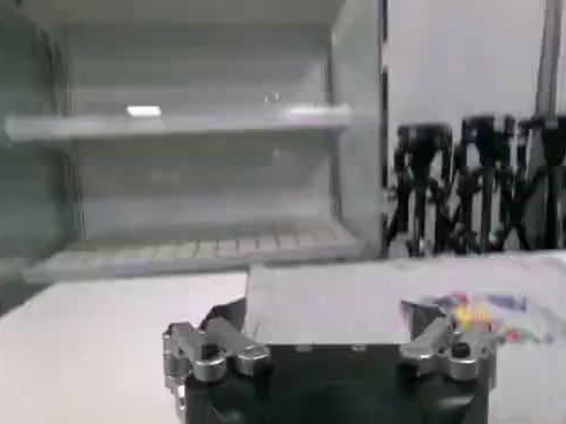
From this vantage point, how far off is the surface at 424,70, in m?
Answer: 1.65 metres
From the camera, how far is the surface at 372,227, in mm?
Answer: 1036 millimetres
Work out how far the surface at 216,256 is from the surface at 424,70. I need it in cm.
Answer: 125 centimetres
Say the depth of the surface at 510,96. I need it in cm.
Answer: 173 centimetres
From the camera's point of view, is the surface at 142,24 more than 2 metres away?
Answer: no
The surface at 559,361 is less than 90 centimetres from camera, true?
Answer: yes
